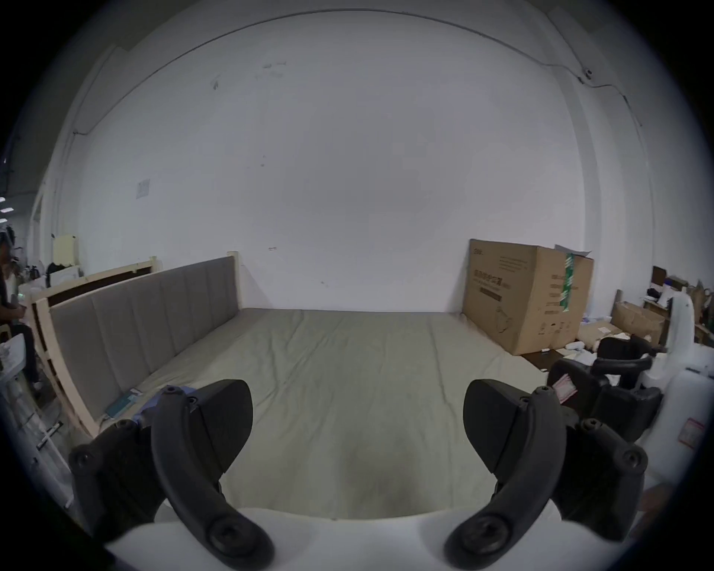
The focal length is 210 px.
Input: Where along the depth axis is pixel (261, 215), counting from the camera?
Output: approximately 1.19 m
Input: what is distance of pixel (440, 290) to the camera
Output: approximately 1.31 m
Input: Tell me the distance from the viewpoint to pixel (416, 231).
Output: approximately 1.23 m
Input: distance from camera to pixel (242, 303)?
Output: approximately 1.31 m
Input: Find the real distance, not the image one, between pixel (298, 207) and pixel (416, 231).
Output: approximately 0.73 m
